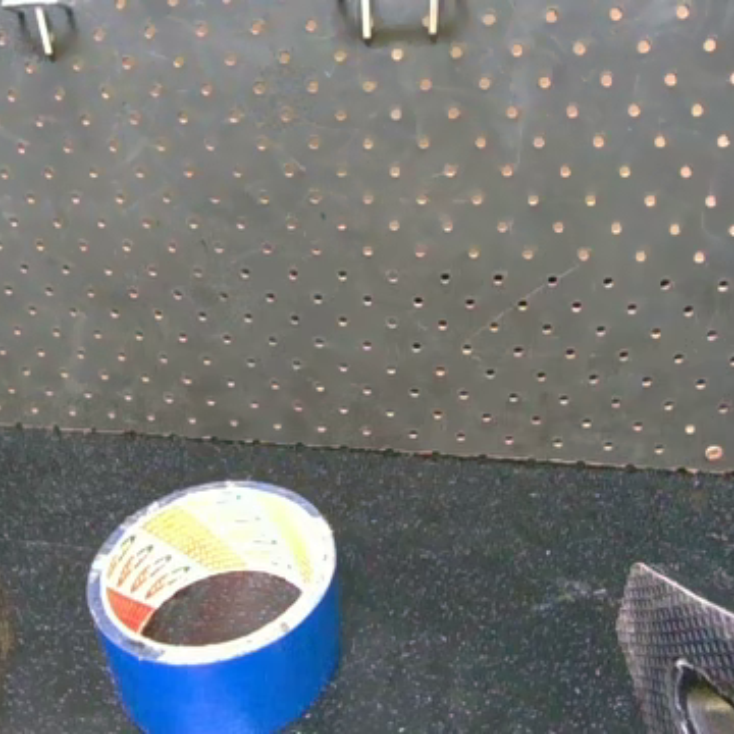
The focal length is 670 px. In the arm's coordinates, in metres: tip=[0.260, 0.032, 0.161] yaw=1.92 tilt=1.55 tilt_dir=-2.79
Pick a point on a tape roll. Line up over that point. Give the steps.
Tape roll: at (211, 580)
Spot straight below the gripper: below the image
Error right in the image: about -0.056 m
Error up in the image: about 0.145 m
Image right, in the arm's axes = (cos(yaw), sin(yaw)) = (cos(1.92), sin(1.92)) = (-0.342, 0.940)
Image up, in the arm's axes = (-sin(yaw), cos(yaw)) = (-0.940, -0.342)
Move = error right * image right + error up * image up = -0.056 * (-0.342, 0.940) + 0.145 * (-0.940, -0.342) = (-0.117, -0.102) m
Goal = tip + move = (0.260, 0.032) + (-0.117, -0.102) = (0.143, -0.070) m
Distance to move = sqrt((-0.117)^2 + (-0.102)^2) = 0.155 m
Lined up already (within 0.02 m)? 0.155 >= 0.02, so no
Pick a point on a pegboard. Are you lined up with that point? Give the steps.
Pegboard: at (565, 235)
Spot straight below the gripper: below the image
Error right in the image: about 0.112 m
Error up in the image: about 0.234 m
Image right, in the arm's axes = (cos(yaw), sin(yaw)) = (cos(1.92), sin(1.92)) = (-0.342, 0.940)
Image up, in the arm's axes = (-sin(yaw), cos(yaw)) = (-0.940, -0.342)
Move = error right * image right + error up * image up = 0.112 * (-0.342, 0.940) + 0.234 * (-0.940, -0.342) = (-0.258, 0.025) m
Goal = tip + move = (0.260, 0.032) + (-0.258, 0.025) = (0.002, 0.057) m
Distance to move = sqrt((-0.258)^2 + 0.025^2) = 0.259 m
Lined up (within 0.02 m)? 0.259 >= 0.02, so no
